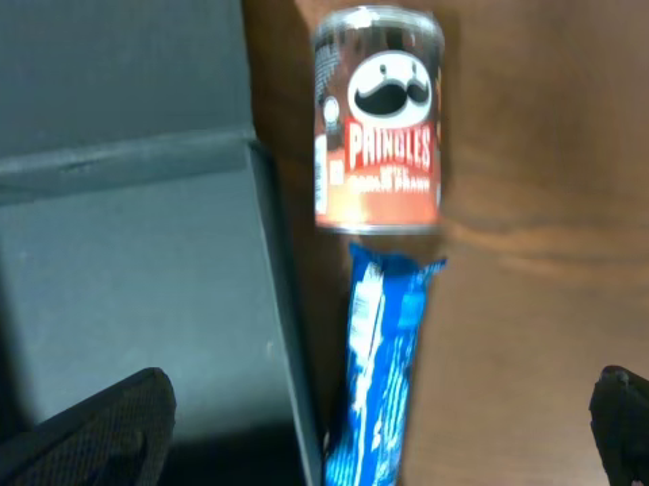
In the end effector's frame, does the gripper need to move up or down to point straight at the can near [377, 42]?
The gripper should go up.
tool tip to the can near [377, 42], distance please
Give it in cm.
About 16cm straight-line.
